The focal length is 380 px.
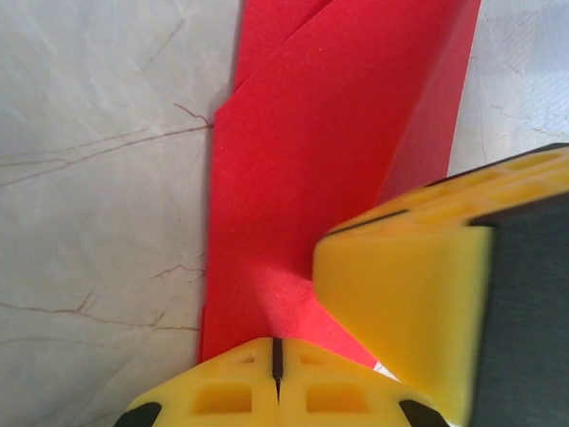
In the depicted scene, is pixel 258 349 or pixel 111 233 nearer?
pixel 111 233

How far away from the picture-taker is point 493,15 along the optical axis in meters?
0.136

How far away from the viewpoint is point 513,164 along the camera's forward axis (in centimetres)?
9.1

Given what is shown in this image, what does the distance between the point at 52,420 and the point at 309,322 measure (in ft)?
0.196

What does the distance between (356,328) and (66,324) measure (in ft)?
0.177

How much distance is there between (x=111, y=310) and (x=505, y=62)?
16.5 centimetres

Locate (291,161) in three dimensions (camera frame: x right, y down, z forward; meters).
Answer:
(0.002, -0.012, 0.084)

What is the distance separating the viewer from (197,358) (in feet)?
0.262

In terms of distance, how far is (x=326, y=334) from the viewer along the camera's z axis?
106mm

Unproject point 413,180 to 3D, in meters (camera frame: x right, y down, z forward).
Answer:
(0.041, -0.011, 0.121)

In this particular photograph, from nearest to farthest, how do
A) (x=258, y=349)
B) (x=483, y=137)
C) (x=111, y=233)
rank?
(x=111, y=233) < (x=258, y=349) < (x=483, y=137)

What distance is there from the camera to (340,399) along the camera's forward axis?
71mm

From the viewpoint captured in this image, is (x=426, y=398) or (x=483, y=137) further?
(x=483, y=137)

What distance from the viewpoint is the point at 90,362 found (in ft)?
0.212

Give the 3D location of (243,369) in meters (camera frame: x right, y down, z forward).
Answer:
(-0.008, 0.031, 0.073)

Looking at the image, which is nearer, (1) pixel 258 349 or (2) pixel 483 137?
(1) pixel 258 349

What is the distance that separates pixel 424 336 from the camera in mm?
65

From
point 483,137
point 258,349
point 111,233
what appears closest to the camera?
point 111,233

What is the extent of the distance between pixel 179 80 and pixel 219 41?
0.011 metres

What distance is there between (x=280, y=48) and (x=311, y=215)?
0.125 feet

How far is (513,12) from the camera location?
146 millimetres

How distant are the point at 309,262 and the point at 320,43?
51 mm

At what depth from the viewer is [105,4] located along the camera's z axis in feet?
0.181
